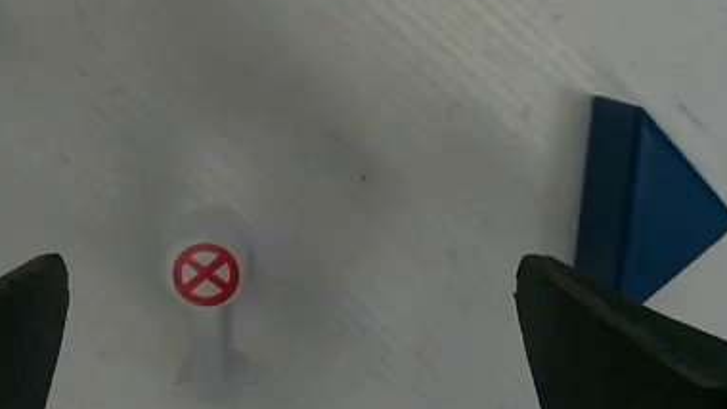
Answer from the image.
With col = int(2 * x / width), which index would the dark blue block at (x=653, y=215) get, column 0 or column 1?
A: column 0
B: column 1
B

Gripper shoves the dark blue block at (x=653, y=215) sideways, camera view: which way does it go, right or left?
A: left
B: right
B

